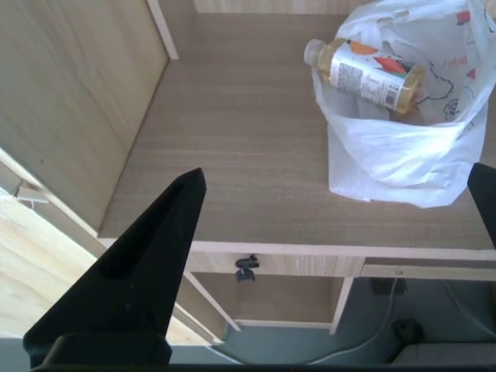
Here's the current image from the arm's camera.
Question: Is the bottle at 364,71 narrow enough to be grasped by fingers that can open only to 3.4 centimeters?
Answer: no

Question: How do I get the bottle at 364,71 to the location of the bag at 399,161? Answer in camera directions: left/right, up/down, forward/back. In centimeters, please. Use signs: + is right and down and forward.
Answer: 0.9, 13.1, -12.8

